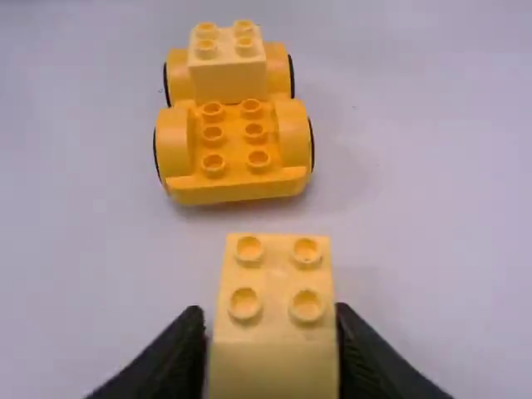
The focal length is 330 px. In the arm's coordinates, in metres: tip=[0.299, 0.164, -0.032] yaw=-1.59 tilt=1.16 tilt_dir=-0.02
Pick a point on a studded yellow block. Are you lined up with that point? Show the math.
Studded yellow block: at (274, 347)
Where the gripper would land, going straight down: (269, 322)
Error right in the image ≈ 0.001 m
Error up in the image ≈ -0.010 m
Image right, in the arm's axes = (cos(yaw), sin(yaw)) = (cos(-1.59), sin(-1.59)) = (-0.019, -1.000)
Image up, in the arm's axes = (-sin(yaw), cos(yaw)) = (1.000, -0.019)
Move = error right * image right + error up * image up = 0.001 * (-0.019, -1.000) + (-0.010) * (1.000, -0.019) = (-0.010, -0.001) m
Target = tip + move = (0.299, 0.164) + (-0.010, -0.001) = (0.289, 0.163) m
Distance to move = sqrt((-0.010)^2 + (-0.001)^2) = 0.010 m
Lined up (within 0.02 m)? 0.010 < 0.02, so yes
